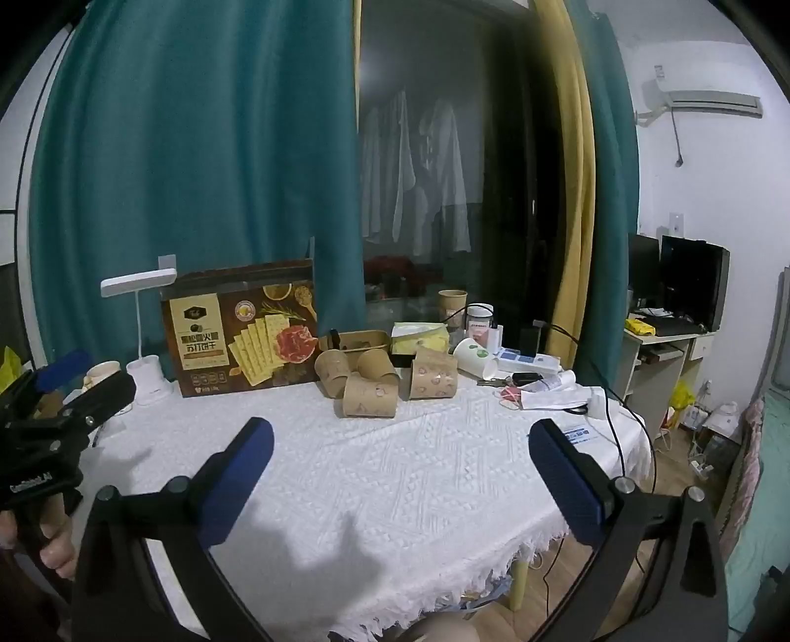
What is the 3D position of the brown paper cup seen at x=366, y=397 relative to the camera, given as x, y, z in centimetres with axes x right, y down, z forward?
(-5.3, 10.7, 47.7)

